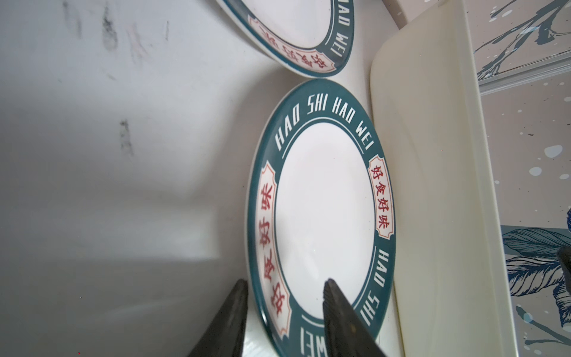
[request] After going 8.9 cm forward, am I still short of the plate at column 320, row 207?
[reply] no
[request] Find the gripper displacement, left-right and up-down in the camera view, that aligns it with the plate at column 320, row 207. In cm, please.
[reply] Move 2.6 cm right and 0.3 cm up.
